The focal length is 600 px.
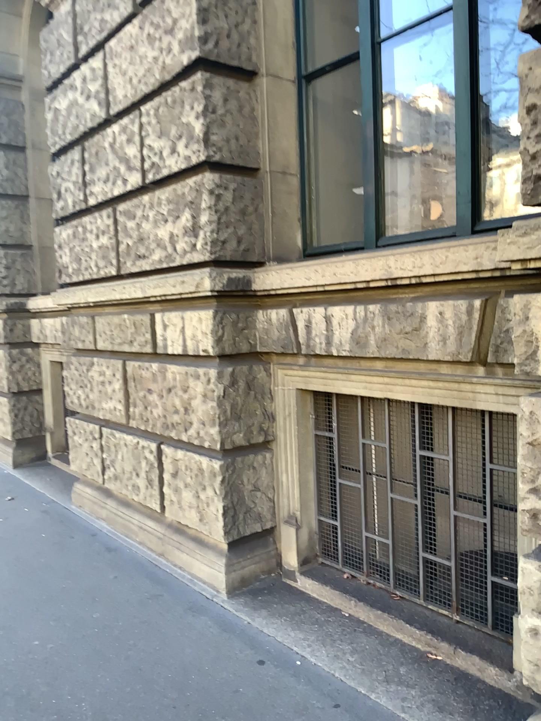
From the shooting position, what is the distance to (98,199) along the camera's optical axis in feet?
13.5

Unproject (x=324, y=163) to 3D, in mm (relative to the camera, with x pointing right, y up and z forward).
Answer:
(347, 1201, 3791)

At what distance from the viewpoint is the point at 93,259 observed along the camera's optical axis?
4.29 metres

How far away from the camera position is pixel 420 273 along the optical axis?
2.32 m

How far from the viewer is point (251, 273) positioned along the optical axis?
10.6ft

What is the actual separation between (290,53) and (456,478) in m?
2.46

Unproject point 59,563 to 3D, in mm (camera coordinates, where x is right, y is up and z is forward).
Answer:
(-1343, -1347, 3818)

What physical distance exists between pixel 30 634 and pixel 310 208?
284 cm

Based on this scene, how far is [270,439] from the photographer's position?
11.1ft

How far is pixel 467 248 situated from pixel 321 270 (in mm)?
1008

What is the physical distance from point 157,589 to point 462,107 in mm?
2941

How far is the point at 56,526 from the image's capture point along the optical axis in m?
4.45

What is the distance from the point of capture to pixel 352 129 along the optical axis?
374 centimetres

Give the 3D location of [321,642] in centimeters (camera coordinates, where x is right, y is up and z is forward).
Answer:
(24, -133, 274)

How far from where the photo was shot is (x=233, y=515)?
331cm

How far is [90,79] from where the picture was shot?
162 inches

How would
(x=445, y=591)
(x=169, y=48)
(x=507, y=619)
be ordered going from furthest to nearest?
(x=169, y=48) > (x=445, y=591) > (x=507, y=619)

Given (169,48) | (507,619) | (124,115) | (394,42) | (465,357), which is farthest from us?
(124,115)

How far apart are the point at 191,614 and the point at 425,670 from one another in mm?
1222

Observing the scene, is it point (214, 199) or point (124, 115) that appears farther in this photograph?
point (124, 115)

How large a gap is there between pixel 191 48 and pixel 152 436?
88.2 inches

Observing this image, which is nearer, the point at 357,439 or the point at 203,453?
the point at 357,439

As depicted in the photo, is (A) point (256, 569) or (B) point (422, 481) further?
(A) point (256, 569)
